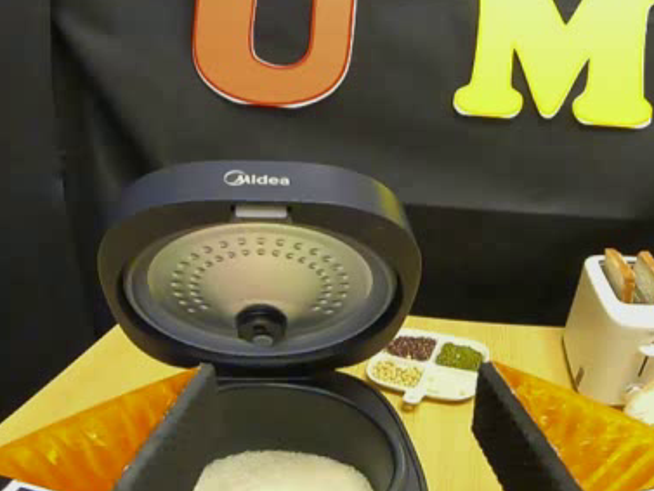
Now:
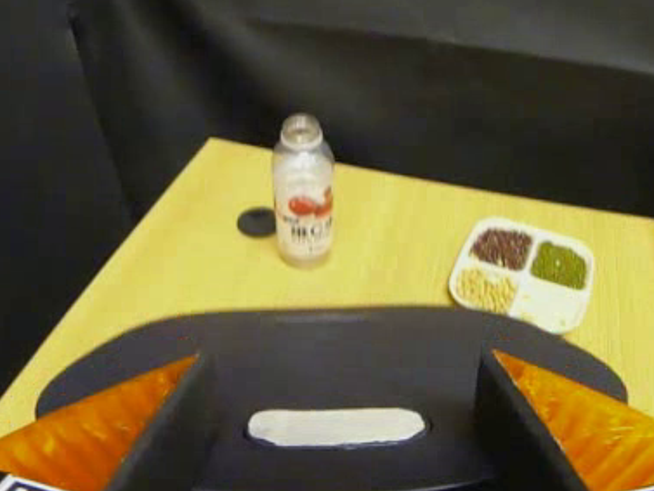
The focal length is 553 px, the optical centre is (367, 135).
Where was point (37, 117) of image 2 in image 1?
[21, 242]
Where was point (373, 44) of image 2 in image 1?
hidden
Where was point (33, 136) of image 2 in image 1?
[16, 257]
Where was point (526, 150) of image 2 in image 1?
[432, 281]
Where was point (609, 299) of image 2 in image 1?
hidden
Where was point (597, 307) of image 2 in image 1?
hidden
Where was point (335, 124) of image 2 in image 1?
hidden
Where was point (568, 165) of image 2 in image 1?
[469, 293]
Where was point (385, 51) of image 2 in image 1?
hidden
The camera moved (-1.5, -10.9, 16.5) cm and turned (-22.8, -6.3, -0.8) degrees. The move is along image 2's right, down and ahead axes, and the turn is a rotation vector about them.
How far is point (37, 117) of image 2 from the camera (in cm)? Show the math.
Match in image 1: (21, 242)
Lens distortion: too large to triangulate
Estimated depth ≈ 71.6 cm
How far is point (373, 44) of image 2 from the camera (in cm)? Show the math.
Match in image 1: hidden, so can't triangulate
Estimated depth ≈ 71.1 cm
